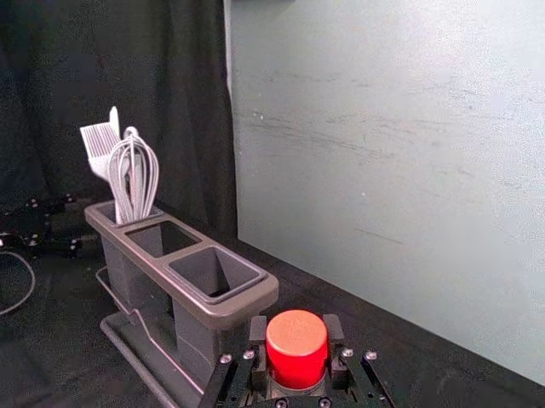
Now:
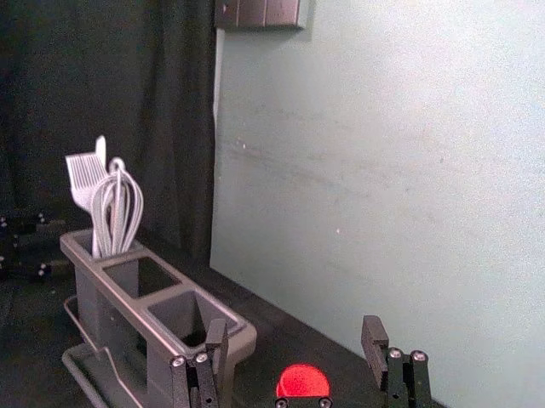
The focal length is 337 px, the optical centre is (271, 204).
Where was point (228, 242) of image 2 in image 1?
[254, 216]
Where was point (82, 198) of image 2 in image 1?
[99, 167]
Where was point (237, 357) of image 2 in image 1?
[259, 305]
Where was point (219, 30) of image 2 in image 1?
[225, 1]
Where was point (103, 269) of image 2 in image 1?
[125, 233]
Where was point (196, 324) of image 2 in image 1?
[220, 281]
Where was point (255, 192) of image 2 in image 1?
[276, 163]
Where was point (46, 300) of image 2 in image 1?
[82, 276]
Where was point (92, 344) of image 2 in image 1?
[125, 309]
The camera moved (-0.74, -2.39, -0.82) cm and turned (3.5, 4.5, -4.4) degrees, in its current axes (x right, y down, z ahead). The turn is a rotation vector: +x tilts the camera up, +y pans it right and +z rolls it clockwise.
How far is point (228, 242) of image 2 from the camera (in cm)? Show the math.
Same point in image 1: (254, 216)
Lens distortion: small
With the camera's turn undone = (254, 216) rotated by (-3.5, -4.5, 4.4) degrees = (226, 234)
Disparity in y = 234 - 242 = -8 px, too small to triangulate
Depth ≈ 104.3 cm
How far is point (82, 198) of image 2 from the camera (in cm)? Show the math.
Same point in image 1: (99, 167)
Lens distortion: small
With the camera's turn undone = (99, 167) rotated by (-3.5, -4.5, 4.4) degrees = (68, 172)
Disparity in y = 172 - 198 = -26 px
Pixels from centre = 172 - 204 = -32 px
Depth = (focal length · move down - pixels from centre · move ahead) / disparity = (337 · (-2.39) - (-32) · (-0.82)) / (-26) = (-805.43 - 26.24) / (-26) = -831.67 / (-26) = 32.0 cm
